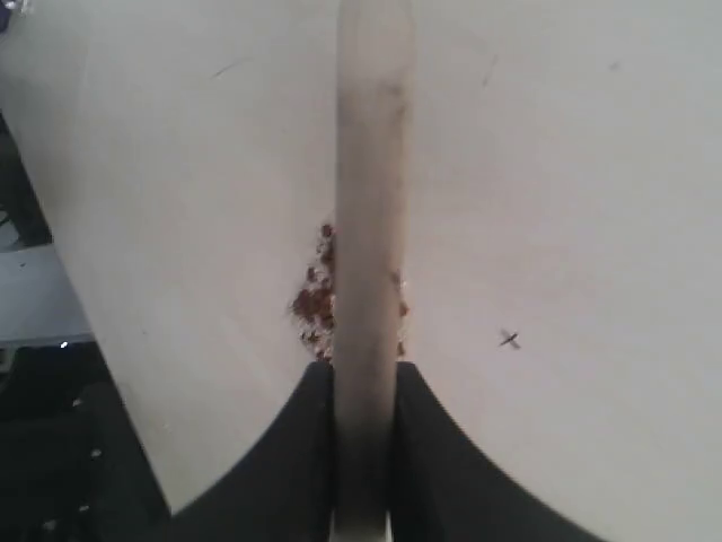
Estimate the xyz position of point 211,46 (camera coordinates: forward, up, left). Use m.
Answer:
(0.442, 0.160, 0.117)

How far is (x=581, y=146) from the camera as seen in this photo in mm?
212

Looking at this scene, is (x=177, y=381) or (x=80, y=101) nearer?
(x=177, y=381)

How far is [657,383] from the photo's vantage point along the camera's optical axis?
0.617ft

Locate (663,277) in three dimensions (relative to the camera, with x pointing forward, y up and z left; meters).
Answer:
(0.189, -0.009, -0.102)

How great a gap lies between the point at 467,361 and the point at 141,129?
0.434 m

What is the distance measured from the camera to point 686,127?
18.6 cm

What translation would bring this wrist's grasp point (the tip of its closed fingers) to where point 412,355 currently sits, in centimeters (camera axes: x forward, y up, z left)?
(14.9, -1.9, -2.6)

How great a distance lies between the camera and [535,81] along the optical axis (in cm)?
22.9

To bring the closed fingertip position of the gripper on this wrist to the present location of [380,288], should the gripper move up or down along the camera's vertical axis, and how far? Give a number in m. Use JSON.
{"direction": "up", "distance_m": 0.026}

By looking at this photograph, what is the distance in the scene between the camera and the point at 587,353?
0.678ft

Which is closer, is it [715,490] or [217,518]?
[217,518]

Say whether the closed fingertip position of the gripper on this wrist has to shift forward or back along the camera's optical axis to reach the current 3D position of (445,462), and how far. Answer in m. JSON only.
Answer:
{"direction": "back", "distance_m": 0.041}

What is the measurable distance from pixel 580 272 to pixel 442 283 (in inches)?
2.59

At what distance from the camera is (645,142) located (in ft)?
0.641

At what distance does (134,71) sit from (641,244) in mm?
528

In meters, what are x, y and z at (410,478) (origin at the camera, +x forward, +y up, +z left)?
(0.084, -0.034, -0.008)

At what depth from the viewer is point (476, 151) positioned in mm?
248

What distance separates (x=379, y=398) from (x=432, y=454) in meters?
0.012

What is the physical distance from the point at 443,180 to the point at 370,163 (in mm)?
189

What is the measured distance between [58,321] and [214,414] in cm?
108.6

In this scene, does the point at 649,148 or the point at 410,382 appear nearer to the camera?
the point at 410,382

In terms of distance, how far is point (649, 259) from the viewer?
19.2cm

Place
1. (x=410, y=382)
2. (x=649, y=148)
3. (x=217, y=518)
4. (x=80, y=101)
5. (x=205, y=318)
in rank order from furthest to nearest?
(x=80, y=101), (x=205, y=318), (x=649, y=148), (x=410, y=382), (x=217, y=518)

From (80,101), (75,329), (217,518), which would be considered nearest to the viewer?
(217,518)

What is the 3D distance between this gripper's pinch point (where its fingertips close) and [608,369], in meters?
0.121

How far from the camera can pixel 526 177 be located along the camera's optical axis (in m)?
0.229
